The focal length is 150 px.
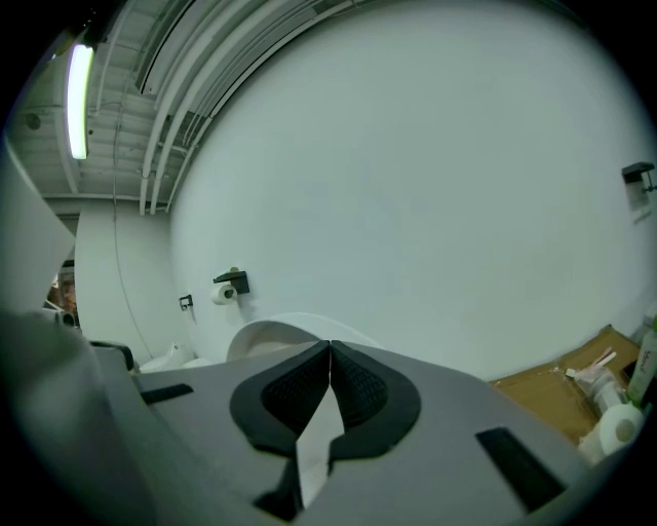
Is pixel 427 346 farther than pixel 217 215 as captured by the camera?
No

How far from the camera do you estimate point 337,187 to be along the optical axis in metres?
0.402

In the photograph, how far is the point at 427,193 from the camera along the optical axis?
297mm

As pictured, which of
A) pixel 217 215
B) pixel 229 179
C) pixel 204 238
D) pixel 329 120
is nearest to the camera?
pixel 329 120

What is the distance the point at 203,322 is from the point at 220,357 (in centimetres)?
31.5

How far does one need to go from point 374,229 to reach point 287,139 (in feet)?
1.586

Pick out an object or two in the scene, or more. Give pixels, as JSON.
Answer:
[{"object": "lid", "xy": [272, 334]}]

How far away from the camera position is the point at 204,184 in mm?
878

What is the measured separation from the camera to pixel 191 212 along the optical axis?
103.6 centimetres

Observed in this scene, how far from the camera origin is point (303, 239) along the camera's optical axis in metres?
0.466

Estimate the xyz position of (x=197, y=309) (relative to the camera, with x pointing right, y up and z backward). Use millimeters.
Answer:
(-1144, -401, -1062)

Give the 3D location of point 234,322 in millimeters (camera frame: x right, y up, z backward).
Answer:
(-514, -316, -724)

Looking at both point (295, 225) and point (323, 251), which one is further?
point (295, 225)

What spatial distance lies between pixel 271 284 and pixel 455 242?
0.569 meters

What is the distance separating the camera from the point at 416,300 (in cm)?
32.4

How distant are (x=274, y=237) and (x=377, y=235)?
353 mm

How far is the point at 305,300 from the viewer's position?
476mm

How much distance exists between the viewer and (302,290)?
48.0 cm
